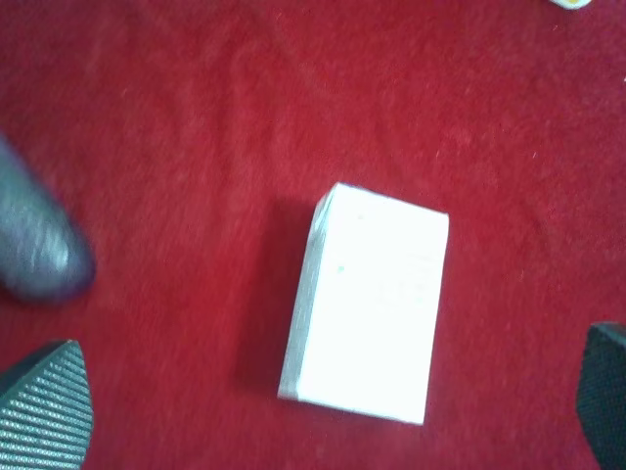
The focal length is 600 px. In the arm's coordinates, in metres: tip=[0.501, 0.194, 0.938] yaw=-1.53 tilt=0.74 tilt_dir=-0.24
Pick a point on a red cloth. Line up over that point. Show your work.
Red cloth: pixel (190, 126)
Going straight down, the gripper lands at: (231, 401)
Error right in the picture: about -0.025 m
Error up in the picture: about 0.146 m
Picture right, in the arm's axes = (cos(yaw), sin(yaw)) = (cos(-1.53), sin(-1.53)) = (0.041, -0.999)
Picture up, in the arm's axes = (-sin(yaw), cos(yaw)) = (0.999, 0.041)
Move = error right * picture right + error up * picture up = -0.025 * (0.041, -0.999) + 0.146 * (0.999, 0.041) = (0.145, 0.031) m
Target = tip + move = (0.501, 0.194) + (0.145, 0.031) = (0.646, 0.225) m
Distance to move = sqrt(0.145^2 + 0.031^2) = 0.148 m
Lined up before the move (within 0.02 m)? 0.148 >= 0.02, so no
